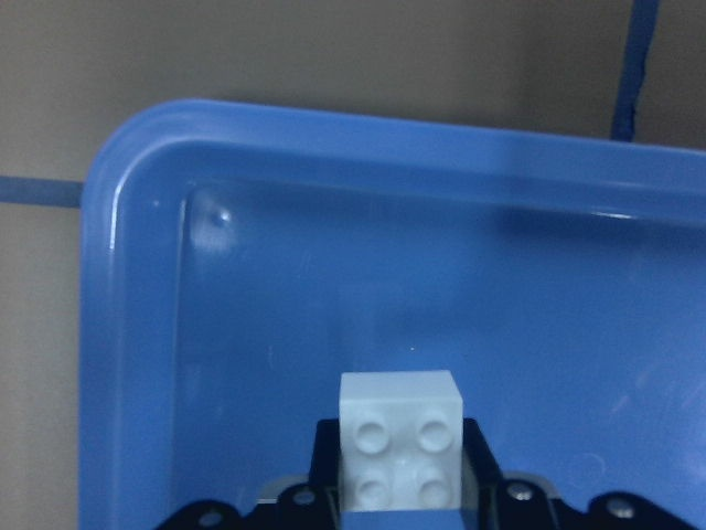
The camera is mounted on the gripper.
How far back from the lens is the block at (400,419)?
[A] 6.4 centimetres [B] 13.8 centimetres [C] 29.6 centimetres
[B] 13.8 centimetres
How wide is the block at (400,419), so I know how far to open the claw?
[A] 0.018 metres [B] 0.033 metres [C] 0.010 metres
[B] 0.033 metres
